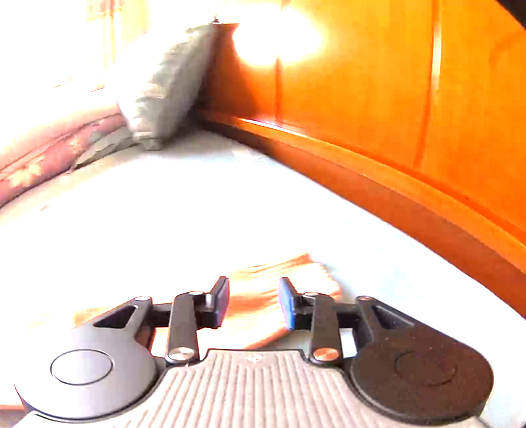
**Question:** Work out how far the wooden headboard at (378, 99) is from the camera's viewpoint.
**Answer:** It's 9.4 in away.

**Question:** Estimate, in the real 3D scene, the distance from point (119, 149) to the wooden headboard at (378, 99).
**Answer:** Looks like 25.9 in.

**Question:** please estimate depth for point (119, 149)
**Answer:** 24.1 in.

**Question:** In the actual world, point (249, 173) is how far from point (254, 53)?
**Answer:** Straight line: 9.7 in.

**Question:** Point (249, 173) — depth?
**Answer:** Close to 15.0 in.

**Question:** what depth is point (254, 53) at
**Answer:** I'd say 15.2 in.

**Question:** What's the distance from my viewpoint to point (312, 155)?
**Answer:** About 14.2 in.

